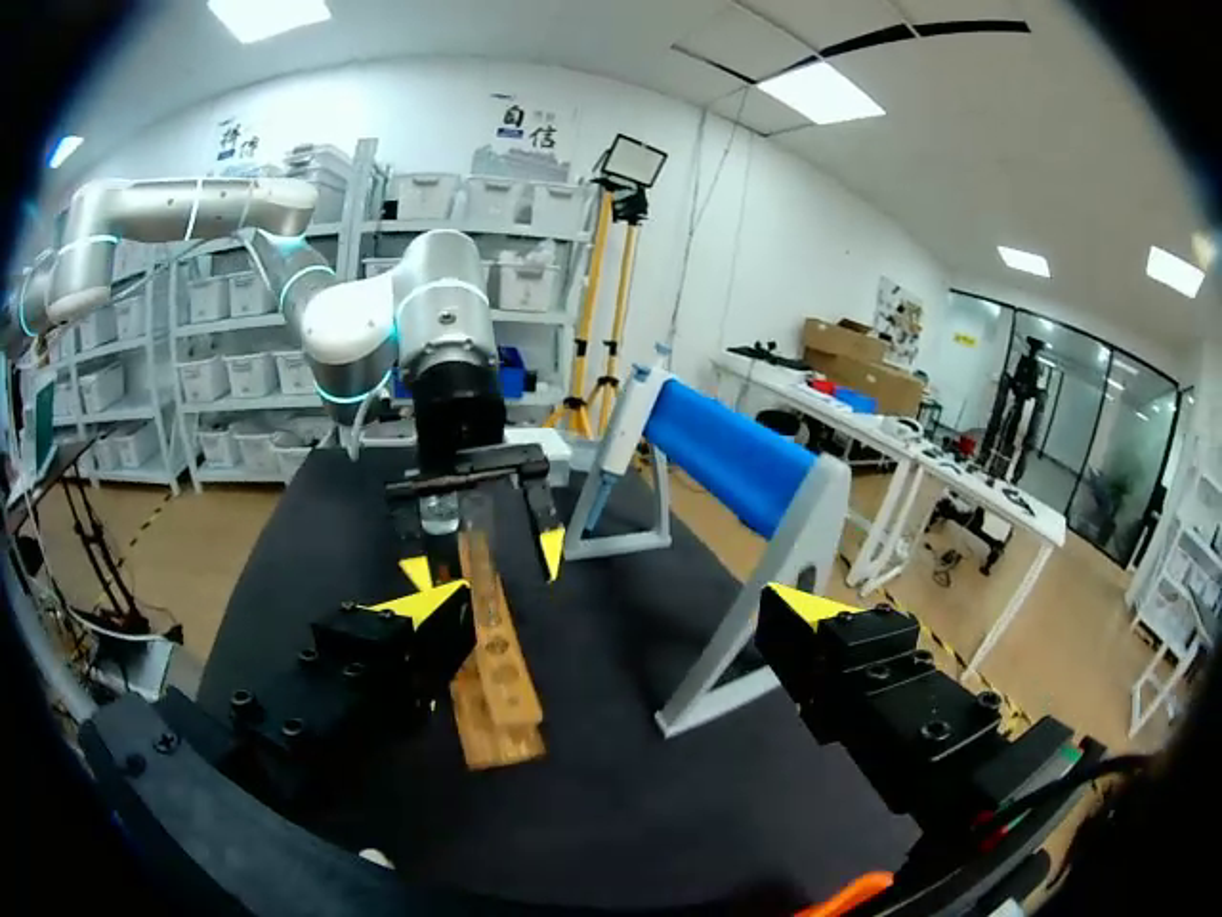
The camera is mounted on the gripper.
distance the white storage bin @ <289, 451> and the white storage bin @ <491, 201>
About 152.3cm.
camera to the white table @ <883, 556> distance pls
About 159.7cm.
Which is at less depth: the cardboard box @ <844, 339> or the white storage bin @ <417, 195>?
The white storage bin.
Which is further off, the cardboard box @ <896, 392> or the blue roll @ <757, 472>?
The cardboard box.
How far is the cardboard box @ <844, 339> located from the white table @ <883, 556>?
About 205.3cm.
